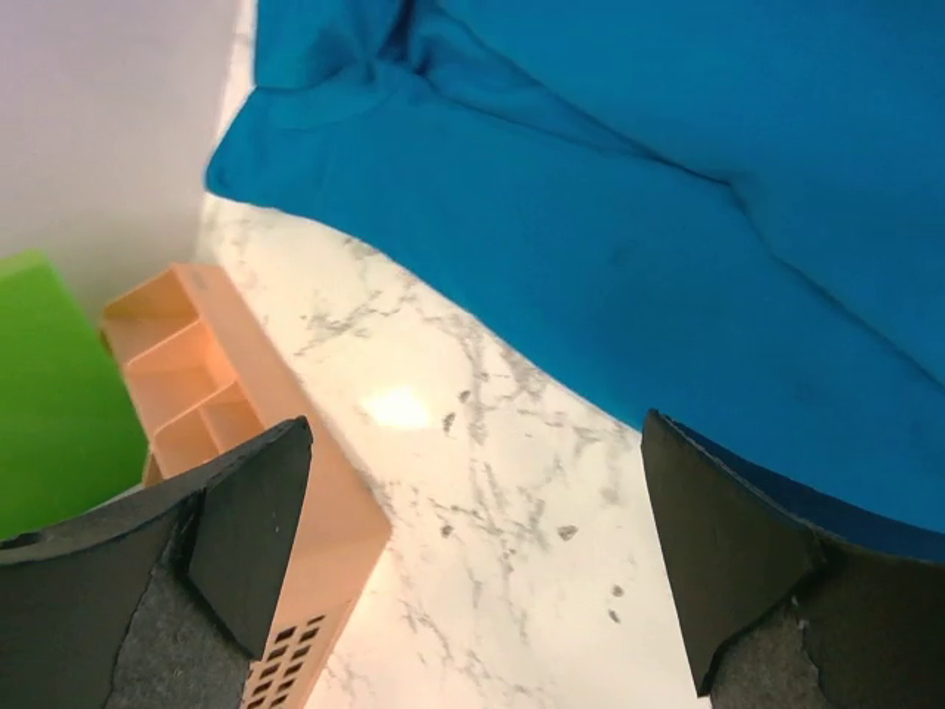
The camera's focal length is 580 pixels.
Question: The blue cloth near (681, 195) stays where it is. Does the peach divided tray near (174, 368) need to be moved left or right to reach it?
A: right
B: left
Answer: A

Question: From the peach divided tray near (174, 368), is the blue cloth near (681, 195) down or up in the frame?
A: down
B: up
Answer: B

Question: Versus the blue cloth near (681, 195), is the peach divided tray near (174, 368) closer or farther in camera depth?
A: closer
B: farther
Answer: B

